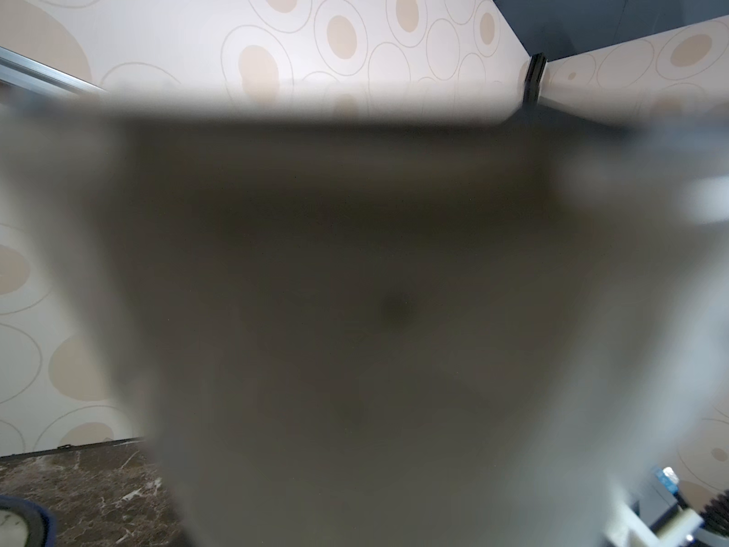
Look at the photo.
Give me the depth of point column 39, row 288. Approx. 41.0 cm
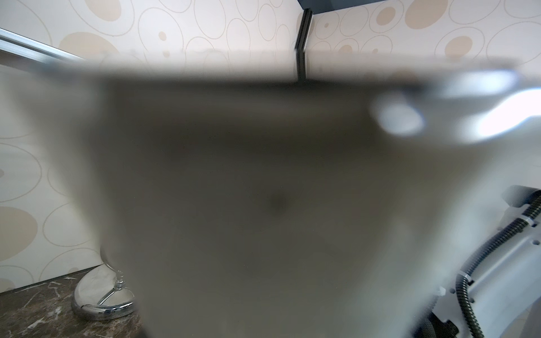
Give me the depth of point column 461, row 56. Approx. 54.2 cm
